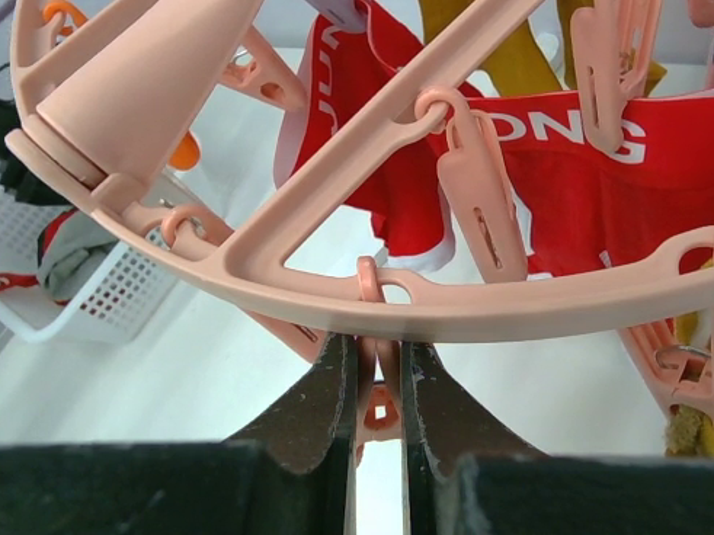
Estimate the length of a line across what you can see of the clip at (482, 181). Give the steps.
Real size: about 1.4 cm
Opposite edges: (445, 195), (506, 173)
Size in the image = sqrt((506 - 445)^2 + (195 - 173)^2) = 65 px
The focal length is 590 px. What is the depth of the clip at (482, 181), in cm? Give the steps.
Distance = focal length * real size / size in the image = 590 * 1.4 / 65 = 12.7 cm
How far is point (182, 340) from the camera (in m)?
0.60
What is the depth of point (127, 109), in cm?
14.6
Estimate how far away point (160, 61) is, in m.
0.15
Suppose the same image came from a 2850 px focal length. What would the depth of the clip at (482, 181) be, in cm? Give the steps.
Distance = focal length * real size / size in the image = 2850 * 1.4 / 65 = 61.4 cm
